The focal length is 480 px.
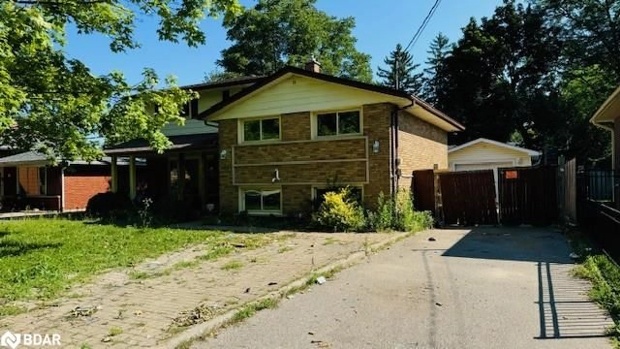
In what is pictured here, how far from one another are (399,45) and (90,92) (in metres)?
19.7

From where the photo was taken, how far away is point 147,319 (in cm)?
565

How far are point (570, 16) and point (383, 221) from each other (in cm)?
3108

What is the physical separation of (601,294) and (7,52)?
31.8ft

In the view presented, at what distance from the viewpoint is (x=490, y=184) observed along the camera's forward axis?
1550 cm

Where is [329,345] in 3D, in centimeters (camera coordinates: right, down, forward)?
(19, 170, 484)

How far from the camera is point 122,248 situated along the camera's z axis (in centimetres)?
1077

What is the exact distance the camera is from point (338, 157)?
15.7 meters

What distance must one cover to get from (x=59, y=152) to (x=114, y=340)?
27.2 ft

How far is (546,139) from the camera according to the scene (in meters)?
38.1

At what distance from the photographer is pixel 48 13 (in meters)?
9.94

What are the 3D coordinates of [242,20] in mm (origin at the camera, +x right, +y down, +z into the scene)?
(-6272, -14394, 45281)

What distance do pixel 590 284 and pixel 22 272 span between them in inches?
351

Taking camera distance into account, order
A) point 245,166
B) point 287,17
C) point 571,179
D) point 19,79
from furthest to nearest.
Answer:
point 287,17 → point 245,166 → point 571,179 → point 19,79

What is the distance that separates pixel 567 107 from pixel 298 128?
29.6 metres

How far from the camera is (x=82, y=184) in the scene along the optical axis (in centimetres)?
2752

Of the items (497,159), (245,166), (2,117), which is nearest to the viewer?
(2,117)

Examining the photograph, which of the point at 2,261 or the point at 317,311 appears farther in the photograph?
the point at 2,261

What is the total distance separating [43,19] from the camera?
299 inches

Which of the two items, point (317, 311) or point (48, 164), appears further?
point (48, 164)

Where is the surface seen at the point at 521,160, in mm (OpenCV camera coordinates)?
(10579, -691, 24250)

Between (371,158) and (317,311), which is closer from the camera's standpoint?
(317,311)

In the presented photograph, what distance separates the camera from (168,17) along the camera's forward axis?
34.8 ft
